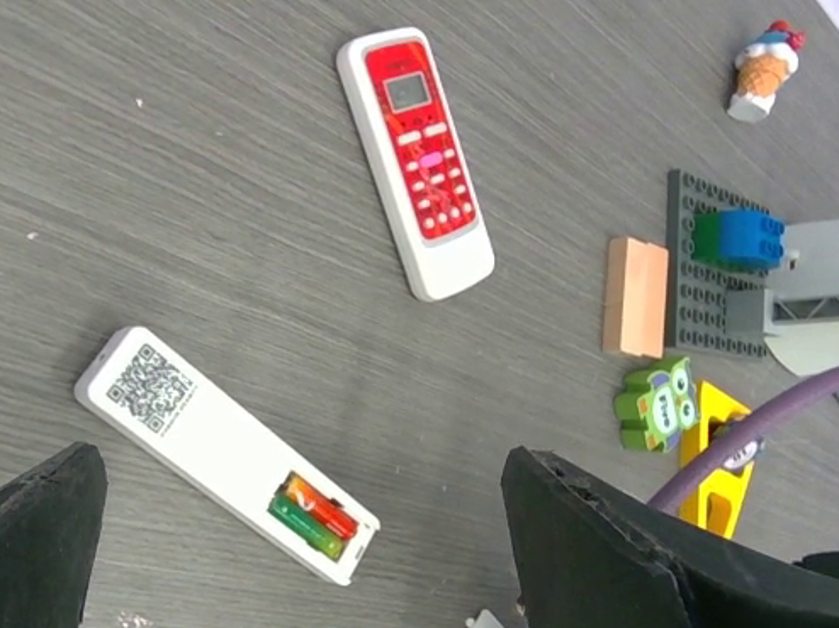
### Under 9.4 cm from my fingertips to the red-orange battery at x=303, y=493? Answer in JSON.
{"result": false}

